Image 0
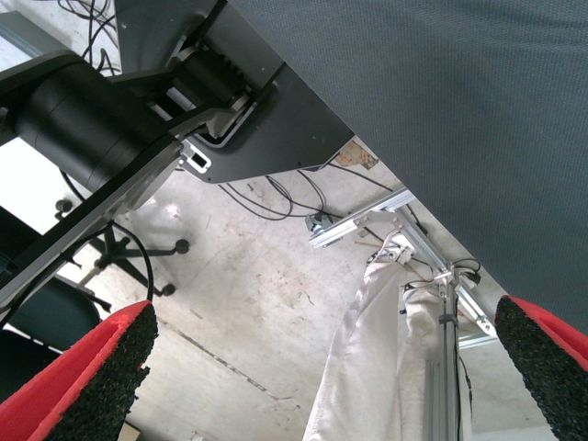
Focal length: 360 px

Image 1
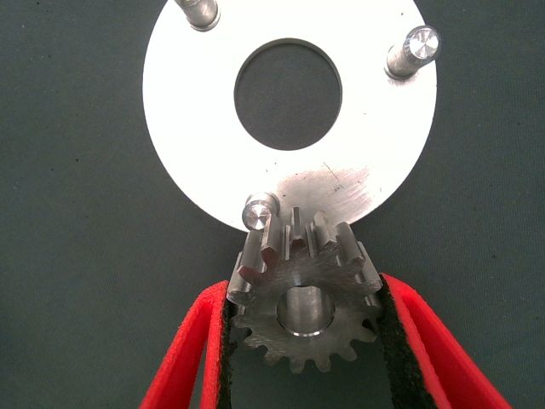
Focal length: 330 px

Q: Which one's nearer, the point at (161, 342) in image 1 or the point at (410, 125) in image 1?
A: The point at (410, 125) in image 1 is closest.
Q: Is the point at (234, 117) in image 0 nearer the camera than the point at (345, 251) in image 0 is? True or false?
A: true
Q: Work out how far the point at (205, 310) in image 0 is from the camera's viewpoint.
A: Roughly 87.4 in from the viewpoint.
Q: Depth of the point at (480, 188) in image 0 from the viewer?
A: Around 6.8 in.
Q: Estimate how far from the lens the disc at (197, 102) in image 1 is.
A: Roughly 6.2 in.
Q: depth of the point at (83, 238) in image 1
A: That's 6.9 in.
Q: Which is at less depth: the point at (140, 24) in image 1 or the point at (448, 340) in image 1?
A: Should be the point at (448, 340) in image 1.
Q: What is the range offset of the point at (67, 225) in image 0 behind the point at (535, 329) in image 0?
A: I'd say 10.2 in.
